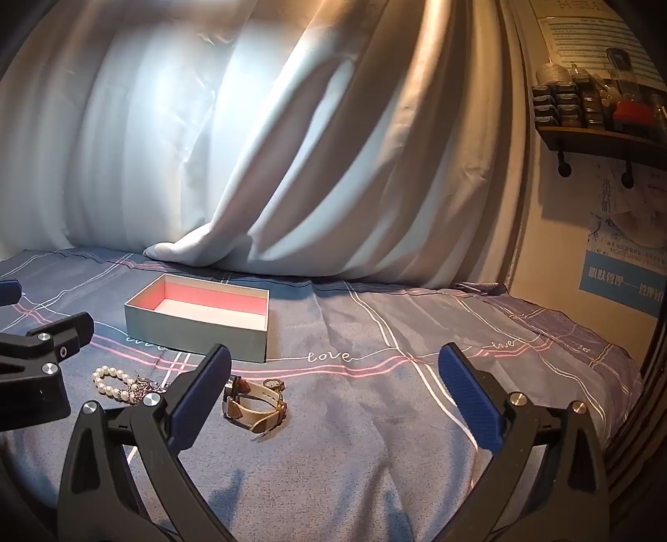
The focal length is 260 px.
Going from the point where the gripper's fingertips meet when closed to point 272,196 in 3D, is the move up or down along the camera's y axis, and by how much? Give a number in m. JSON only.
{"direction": "up", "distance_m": 0.181}

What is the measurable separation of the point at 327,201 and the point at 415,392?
0.410 meters

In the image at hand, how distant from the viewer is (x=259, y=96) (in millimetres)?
431

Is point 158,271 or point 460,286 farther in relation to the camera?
point 460,286

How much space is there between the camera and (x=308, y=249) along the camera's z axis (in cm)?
56.3

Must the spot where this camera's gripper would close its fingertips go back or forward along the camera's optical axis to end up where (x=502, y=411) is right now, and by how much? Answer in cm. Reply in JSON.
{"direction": "back", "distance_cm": 7.1}

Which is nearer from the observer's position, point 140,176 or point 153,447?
point 153,447

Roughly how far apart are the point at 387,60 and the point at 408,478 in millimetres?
719

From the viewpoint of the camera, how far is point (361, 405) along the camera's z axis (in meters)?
0.248

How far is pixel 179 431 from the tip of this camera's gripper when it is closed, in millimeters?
88

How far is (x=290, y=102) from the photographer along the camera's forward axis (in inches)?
14.82

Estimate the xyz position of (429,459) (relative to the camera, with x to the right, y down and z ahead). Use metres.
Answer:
(0.086, 0.167, 0.170)

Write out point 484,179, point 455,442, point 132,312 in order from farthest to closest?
point 484,179 > point 132,312 > point 455,442

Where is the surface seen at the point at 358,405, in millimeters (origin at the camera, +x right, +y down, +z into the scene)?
(28, 145, 249)

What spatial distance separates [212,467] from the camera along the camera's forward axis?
0.438 feet

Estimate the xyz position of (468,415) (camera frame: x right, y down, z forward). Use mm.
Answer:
(50, 53, 73)

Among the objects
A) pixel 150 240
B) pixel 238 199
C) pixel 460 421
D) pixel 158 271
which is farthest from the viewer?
pixel 150 240

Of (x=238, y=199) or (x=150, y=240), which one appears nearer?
(x=238, y=199)

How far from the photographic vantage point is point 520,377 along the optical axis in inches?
11.55

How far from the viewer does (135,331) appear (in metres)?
0.257

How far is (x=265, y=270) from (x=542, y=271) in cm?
109.1

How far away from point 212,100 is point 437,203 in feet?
2.051

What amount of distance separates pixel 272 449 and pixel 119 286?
443mm

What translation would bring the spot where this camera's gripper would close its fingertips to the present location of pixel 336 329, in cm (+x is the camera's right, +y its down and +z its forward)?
(0.6, 6.3, 29.0)

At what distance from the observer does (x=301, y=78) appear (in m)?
0.357

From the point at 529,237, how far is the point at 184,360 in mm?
1228

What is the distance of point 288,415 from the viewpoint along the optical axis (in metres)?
0.216
